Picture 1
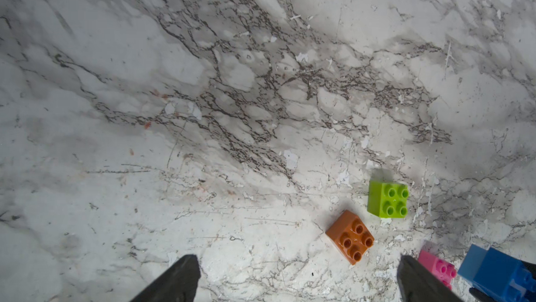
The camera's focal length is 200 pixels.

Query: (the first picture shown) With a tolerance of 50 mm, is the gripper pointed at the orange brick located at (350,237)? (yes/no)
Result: No
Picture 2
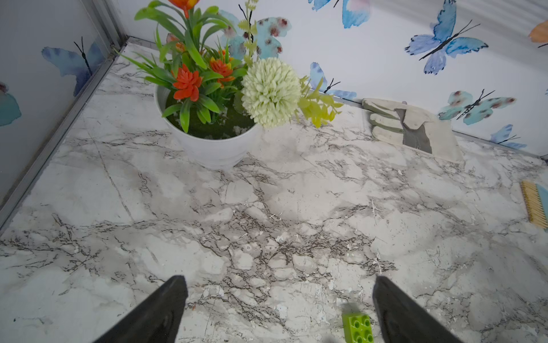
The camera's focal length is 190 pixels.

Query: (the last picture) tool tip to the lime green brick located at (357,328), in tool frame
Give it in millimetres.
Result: Move the gripper 109 mm right, 200 mm down and 81 mm forward.
